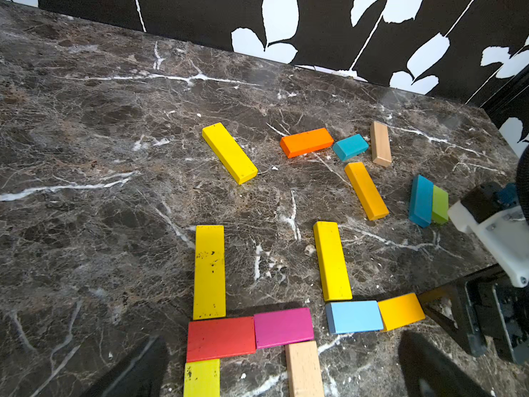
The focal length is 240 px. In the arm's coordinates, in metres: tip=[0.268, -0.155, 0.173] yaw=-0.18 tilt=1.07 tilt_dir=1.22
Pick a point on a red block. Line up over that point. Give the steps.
Red block: at (220, 339)
Going straight down, the gripper lands at: (229, 361)
Offset right in the image ~ -0.012 m
Offset up in the image ~ 0.016 m
Image right, in the arm's axes = (cos(yaw), sin(yaw)) = (cos(-0.18), sin(-0.18)) = (0.984, -0.179)
Image up, in the arm's axes = (-sin(yaw), cos(yaw)) = (0.179, 0.984)
Move = offset right * image right + offset up * image up = -0.012 * (0.984, -0.179) + 0.016 * (0.179, 0.984) = (-0.009, 0.018) m
Target = tip + move = (0.268, -0.155) + (-0.009, 0.018) = (0.259, -0.137) m
Distance to move = sqrt((-0.009)**2 + 0.018**2) = 0.02012 m
Already lined up (within 0.02 m)? 0.02012 >= 0.02, so no
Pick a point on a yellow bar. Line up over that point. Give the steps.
Yellow bar: at (209, 271)
Going straight down, the gripper lands at: (229, 361)
Offset right in the image ~ -0.030 m
Offset up in the image ~ 0.072 m
Image right, in the arm's axes = (cos(yaw), sin(yaw)) = (cos(-0.18), sin(-0.18)) = (0.984, -0.179)
Image up, in the arm's axes = (-sin(yaw), cos(yaw)) = (0.179, 0.984)
Move = offset right * image right + offset up * image up = -0.030 * (0.984, -0.179) + 0.072 * (0.179, 0.984) = (-0.017, 0.076) m
Target = tip + move = (0.268, -0.155) + (-0.017, 0.076) = (0.251, -0.079) m
Distance to move = sqrt((-0.017)**2 + 0.076**2) = 0.078 m
Already lined up (within 0.02 m)? 0.078 >= 0.02, so no
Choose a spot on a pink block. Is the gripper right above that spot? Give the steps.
Pink block: at (283, 328)
Going straight down, the gripper lands at: (229, 361)
Offset right in the image ~ 0.047 m
Offset up in the image ~ 0.026 m
Image right, in the arm's axes = (cos(yaw), sin(yaw)) = (cos(-0.18), sin(-0.18)) = (0.984, -0.179)
Image up, in the arm's axes = (-sin(yaw), cos(yaw)) = (0.179, 0.984)
Move = offset right * image right + offset up * image up = 0.047 * (0.984, -0.179) + 0.026 * (0.179, 0.984) = (0.051, 0.017) m
Target = tip + move = (0.268, -0.155) + (0.051, 0.017) = (0.319, -0.138) m
Distance to move = sqrt(0.051**2 + 0.017**2) = 0.054 m
Lined up (within 0.02 m)? 0.054 >= 0.02, so no
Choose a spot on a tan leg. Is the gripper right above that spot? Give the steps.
Tan leg: at (306, 385)
Going straight down, the gripper lands at: (229, 361)
Offset right in the image ~ 0.069 m
Offset up in the image ~ -0.018 m
Image right, in the arm's axes = (cos(yaw), sin(yaw)) = (cos(-0.18), sin(-0.18)) = (0.984, -0.179)
Image up, in the arm's axes = (-sin(yaw), cos(yaw)) = (0.179, 0.984)
Move = offset right * image right + offset up * image up = 0.069 * (0.984, -0.179) + (-0.018) * (0.179, 0.984) = (0.065, -0.030) m
Target = tip + move = (0.268, -0.155) + (0.065, -0.030) = (0.333, -0.185) m
Distance to move = sqrt(0.065**2 + (-0.030)**2) = 0.072 m
Lined up (within 0.02 m)? 0.072 >= 0.02, so no
